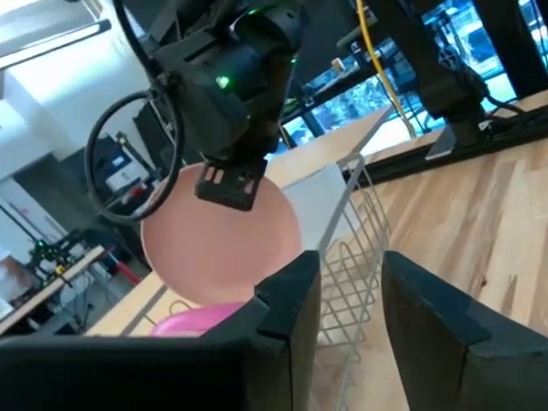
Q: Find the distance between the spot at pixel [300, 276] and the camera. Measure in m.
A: approximately 0.087 m
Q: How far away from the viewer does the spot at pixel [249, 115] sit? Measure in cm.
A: approximately 28.7 cm
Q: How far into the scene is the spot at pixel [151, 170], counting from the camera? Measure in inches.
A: approximately 134.1 in
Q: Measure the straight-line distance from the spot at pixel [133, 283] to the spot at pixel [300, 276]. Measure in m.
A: approximately 3.334 m
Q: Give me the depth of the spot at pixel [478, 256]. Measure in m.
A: approximately 0.408 m
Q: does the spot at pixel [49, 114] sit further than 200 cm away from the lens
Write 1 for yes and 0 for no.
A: 1
